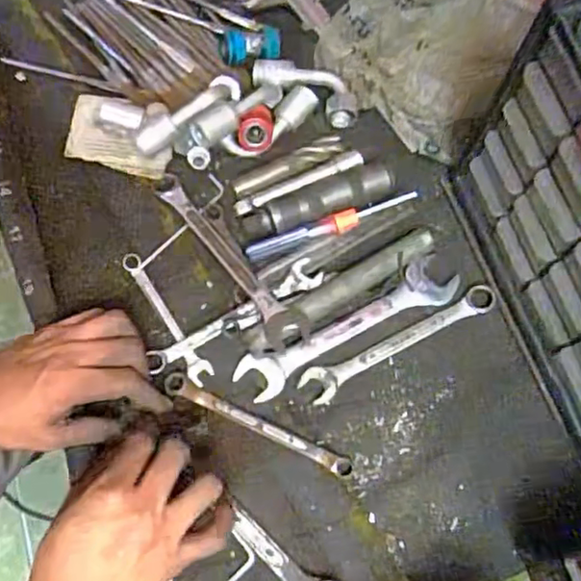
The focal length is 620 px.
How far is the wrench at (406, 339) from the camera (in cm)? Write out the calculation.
Edge pixels: (297, 388), (493, 290)
True size across the line of sight ≈ 18.1 cm
Size in pixels = √((493 - 297)² + (388 - 290)²) = 219 px
Depth = focal length · true size / size in pixels = 620 · 18.1 / 219 = 51.2 cm
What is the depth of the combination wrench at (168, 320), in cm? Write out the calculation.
Edge pixels: (122, 260), (203, 384)
True size across the line of sight ≈ 12.3 cm
Size in pixels = √((203 - 122)² + (384 - 260)²) = 148 px
Depth = focal length · true size / size in pixels = 620 · 12.3 / 148 = 51.5 cm
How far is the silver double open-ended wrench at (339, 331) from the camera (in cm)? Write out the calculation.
Edge pixels: (253, 400), (459, 287)
True size across the line of sight ≈ 19.4 cm
Size in pixels = √((459 - 253)² + (400 - 287)²) = 235 px
Depth = focal length · true size / size in pixels = 620 · 19.4 / 235 = 51.2 cm
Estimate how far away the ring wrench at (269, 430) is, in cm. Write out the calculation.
Edge pixels: (165, 379), (351, 469)
True size across the line of sight ≈ 16.1 cm
Size in pixels = √((351 - 165)² + (469 - 379)²) = 207 px
Depth = focal length · true size / size in pixels = 620 · 16.1 / 207 = 48.2 cm
